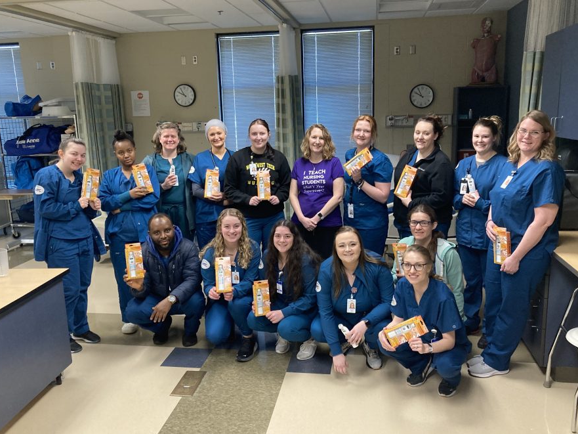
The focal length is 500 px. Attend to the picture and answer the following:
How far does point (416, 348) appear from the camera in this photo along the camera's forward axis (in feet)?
8.34

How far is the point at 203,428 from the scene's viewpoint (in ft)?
8.11

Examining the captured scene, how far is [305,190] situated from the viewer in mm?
3519

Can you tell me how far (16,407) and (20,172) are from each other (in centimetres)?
475

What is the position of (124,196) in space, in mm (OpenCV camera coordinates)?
(-1100, -136, 3333)

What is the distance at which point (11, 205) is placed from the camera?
6.82 metres

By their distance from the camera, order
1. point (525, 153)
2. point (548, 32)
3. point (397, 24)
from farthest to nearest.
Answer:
point (397, 24) → point (548, 32) → point (525, 153)

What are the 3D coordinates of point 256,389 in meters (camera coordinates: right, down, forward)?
(-0.19, 0.97, 2.82)

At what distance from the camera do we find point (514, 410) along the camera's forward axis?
256 cm

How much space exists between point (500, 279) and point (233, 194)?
180cm

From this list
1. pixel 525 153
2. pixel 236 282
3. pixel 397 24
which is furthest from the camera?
pixel 397 24

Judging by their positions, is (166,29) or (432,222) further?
(166,29)

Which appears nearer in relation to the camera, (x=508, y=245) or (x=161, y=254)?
(x=508, y=245)

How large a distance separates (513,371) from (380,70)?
15.2 feet

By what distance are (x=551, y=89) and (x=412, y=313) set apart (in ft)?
7.72

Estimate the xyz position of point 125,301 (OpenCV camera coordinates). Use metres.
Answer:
(-1.18, 0.61, 3.58)

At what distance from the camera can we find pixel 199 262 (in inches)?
130

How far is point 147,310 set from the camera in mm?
3225

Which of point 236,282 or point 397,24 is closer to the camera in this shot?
point 236,282

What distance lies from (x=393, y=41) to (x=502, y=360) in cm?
476

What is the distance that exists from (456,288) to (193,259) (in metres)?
1.65

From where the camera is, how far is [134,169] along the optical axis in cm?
331

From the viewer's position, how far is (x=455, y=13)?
6071mm
